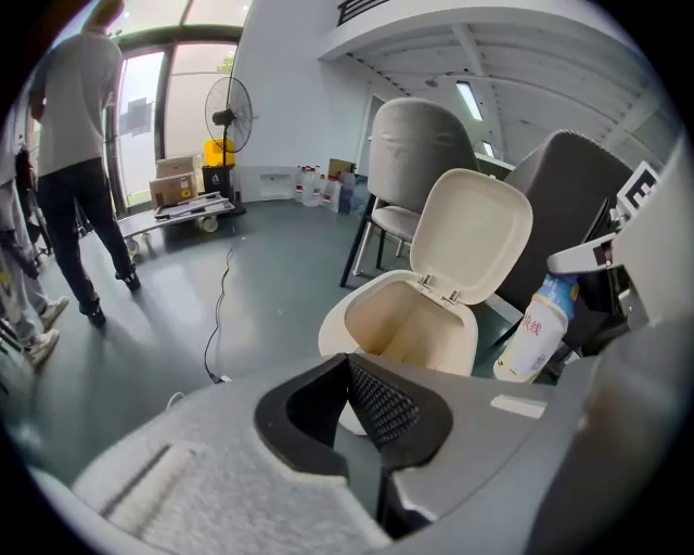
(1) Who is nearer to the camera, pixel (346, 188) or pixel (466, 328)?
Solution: Pixel (466, 328)
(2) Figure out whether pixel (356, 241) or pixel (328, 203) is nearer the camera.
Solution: Pixel (356, 241)
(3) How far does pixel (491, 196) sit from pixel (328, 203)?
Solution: 2374 millimetres
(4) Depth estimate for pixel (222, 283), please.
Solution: 751 millimetres
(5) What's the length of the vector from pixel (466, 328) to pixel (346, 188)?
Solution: 3102 millimetres
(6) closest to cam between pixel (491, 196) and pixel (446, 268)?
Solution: Pixel (491, 196)
